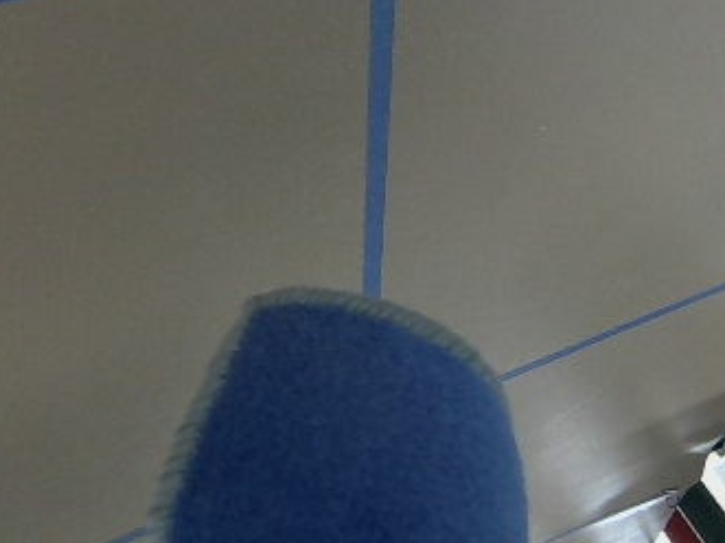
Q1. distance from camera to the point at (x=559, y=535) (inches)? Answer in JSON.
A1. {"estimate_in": 41.0}

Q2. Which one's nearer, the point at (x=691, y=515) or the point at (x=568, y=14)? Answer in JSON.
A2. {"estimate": "point at (x=568, y=14)"}

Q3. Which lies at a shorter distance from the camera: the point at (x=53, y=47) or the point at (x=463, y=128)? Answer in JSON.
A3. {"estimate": "point at (x=53, y=47)"}

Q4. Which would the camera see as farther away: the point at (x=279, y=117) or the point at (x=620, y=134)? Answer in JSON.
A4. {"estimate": "point at (x=620, y=134)"}

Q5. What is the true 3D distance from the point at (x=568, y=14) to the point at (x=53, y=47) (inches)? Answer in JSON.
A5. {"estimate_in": 8.4}

